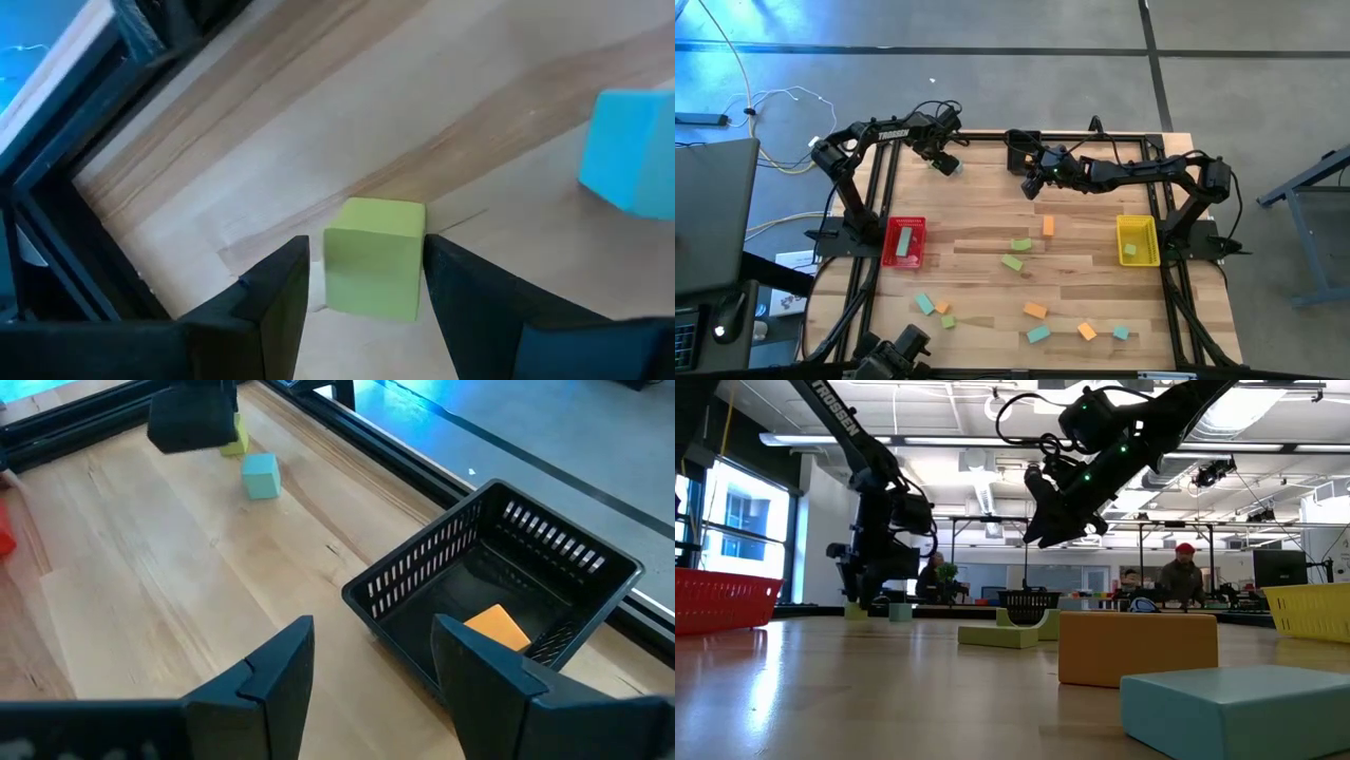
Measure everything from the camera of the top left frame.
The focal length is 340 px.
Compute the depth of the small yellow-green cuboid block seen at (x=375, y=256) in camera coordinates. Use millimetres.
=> 104 mm.
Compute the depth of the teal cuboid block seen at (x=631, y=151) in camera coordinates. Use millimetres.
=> 81 mm.
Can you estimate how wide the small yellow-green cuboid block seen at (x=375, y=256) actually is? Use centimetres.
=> 3 cm.
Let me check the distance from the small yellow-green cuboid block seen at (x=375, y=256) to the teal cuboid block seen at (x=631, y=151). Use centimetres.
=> 7 cm.
